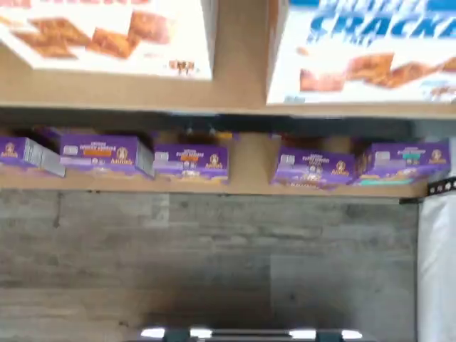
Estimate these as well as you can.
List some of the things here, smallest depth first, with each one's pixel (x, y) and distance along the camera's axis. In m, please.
- white pretzel cracker box: [320, 50], 0.237 m
- white pretzel cracker box: [162, 38], 0.262 m
- purple snack box: [311, 168], 0.775 m
- purple snack box: [196, 162], 0.778 m
- purple snack box: [382, 164], 0.780 m
- purple snack box: [111, 156], 0.780 m
- purple snack box: [23, 155], 0.791 m

